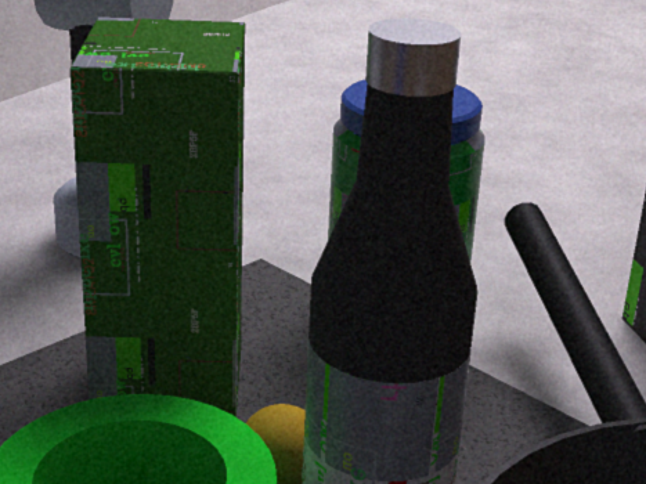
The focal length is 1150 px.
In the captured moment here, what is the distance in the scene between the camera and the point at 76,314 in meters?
0.656

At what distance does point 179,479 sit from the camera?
0.494 m

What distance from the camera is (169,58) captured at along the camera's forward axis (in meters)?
0.488

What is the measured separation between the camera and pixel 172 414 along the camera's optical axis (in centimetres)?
48.9

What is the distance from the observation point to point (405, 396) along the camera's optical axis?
0.400 metres

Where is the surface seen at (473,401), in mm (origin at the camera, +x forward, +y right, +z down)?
(593, 78, 83)

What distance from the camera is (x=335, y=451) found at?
418mm

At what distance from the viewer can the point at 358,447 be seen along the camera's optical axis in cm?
41.1

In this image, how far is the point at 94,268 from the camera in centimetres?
51.4

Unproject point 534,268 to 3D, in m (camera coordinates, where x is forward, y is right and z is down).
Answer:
(0.601, 0.111, 0.014)

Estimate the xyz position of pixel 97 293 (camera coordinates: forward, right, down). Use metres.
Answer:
(0.520, -0.102, 0.024)

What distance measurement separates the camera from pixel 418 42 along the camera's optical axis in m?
0.361
